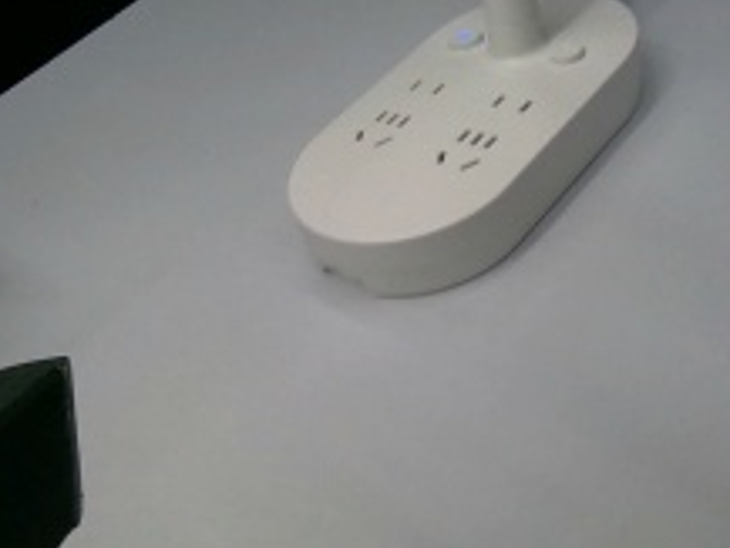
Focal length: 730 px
How far away does point x=647, y=300 sit from the point where this was shot?
roughly 0.25 m
Is it point x=365, y=102 or point x=327, y=203 that's farther from the camera?
point x=365, y=102
From where the camera stands, is point x=489, y=82 or point x=85, y=247 closer?
point x=489, y=82
What's the length of the vector from point x=489, y=82 to point x=684, y=250?
roughly 0.11 m
Need the camera-distance difference: point x=398, y=149 minus point x=684, y=250.
roughly 0.04 m
